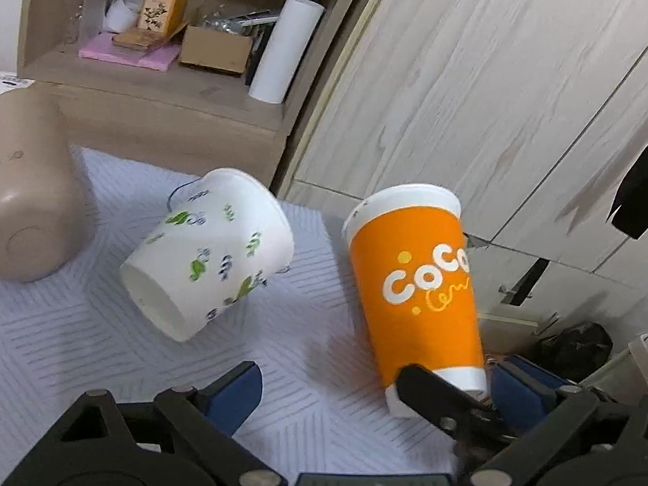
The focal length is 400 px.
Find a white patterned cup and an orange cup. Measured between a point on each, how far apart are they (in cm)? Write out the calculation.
White patterned cup: pixel (213, 250), depth ~ 18.1 cm
Orange cup: pixel (404, 235), depth ~ 24.2 cm
Offset in the image plane ~ 9.8 cm
Depth offset = 24.2 - 18.1 = 6.1 cm
Distance = sqrt(offset in the image plane**2 + depth offset**2) = sqrt(9.8**2 + 6.1**2) = 11.5 cm
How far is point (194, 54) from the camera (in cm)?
52.5
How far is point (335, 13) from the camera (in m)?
0.438
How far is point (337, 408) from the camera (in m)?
0.220
